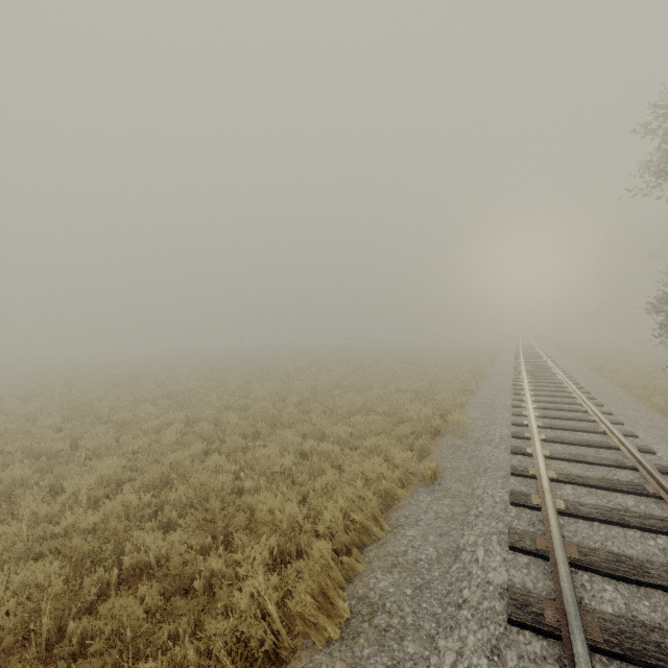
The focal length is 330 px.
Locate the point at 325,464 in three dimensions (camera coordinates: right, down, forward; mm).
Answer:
(-195, 2874, 7328)

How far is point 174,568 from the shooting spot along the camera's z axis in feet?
13.5

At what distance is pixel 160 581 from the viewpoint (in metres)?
4.07

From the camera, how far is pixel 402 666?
107 inches

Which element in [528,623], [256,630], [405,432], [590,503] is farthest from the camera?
[405,432]

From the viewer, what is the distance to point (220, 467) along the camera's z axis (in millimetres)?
7270

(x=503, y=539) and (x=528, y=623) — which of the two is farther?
(x=503, y=539)

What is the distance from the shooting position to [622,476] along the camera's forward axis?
5.62 meters

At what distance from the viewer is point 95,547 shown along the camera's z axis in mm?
4508

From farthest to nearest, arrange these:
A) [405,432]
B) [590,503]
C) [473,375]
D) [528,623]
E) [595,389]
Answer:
1. [473,375]
2. [595,389]
3. [405,432]
4. [590,503]
5. [528,623]

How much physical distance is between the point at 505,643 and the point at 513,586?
25.1 inches

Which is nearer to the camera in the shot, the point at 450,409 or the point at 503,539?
the point at 503,539

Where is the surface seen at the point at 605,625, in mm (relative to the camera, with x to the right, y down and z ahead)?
(2277, 2443, 2797)

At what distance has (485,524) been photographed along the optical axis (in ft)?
14.5

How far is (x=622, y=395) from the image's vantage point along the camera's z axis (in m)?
12.6

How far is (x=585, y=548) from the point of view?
376 cm

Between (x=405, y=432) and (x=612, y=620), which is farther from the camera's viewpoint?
(x=405, y=432)

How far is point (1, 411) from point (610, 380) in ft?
87.5

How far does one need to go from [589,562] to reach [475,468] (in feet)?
9.59

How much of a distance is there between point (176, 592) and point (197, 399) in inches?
458

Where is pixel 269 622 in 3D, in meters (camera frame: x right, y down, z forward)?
(-0.63, 2.81, 3.25)

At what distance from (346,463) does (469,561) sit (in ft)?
11.3

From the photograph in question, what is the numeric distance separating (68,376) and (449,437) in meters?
27.4
